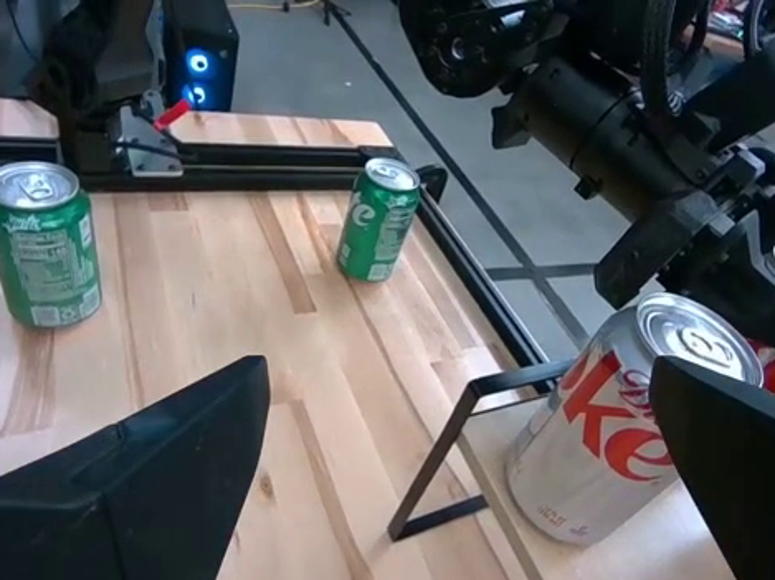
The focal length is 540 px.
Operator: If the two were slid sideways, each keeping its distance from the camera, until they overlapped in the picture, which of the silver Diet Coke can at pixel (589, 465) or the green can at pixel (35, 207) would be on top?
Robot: the silver Diet Coke can
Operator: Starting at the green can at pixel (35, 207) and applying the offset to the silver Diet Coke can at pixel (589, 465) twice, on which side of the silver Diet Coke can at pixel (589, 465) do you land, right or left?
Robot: right
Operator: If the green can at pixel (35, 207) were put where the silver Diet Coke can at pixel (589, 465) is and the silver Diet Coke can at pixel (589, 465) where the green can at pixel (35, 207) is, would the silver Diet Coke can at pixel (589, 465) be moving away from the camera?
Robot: yes
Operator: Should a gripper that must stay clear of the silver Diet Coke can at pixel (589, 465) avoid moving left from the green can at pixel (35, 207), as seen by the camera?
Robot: no
